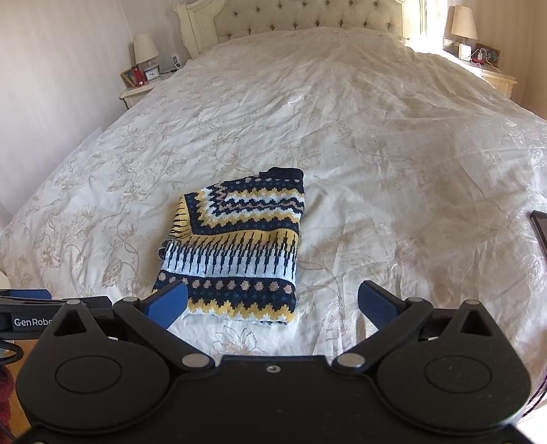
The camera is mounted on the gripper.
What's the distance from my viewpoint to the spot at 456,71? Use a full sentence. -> The z-distance from the camera to the spot at 456,71 is 79.3 centimetres.
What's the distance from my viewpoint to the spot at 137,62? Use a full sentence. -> The z-distance from the camera to the spot at 137,62 is 158.8 centimetres.
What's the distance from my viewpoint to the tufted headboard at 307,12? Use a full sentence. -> The z-distance from the camera to the tufted headboard at 307,12 is 127.1 centimetres.
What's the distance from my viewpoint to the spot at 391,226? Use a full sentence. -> The z-distance from the camera to the spot at 391,226 is 37.4 centimetres.
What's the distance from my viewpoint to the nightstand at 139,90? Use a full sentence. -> The z-distance from the camera to the nightstand at 139,90 is 157.1 centimetres.
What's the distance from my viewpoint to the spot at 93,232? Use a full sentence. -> The z-distance from the camera to the spot at 93,232 is 47.7 centimetres.
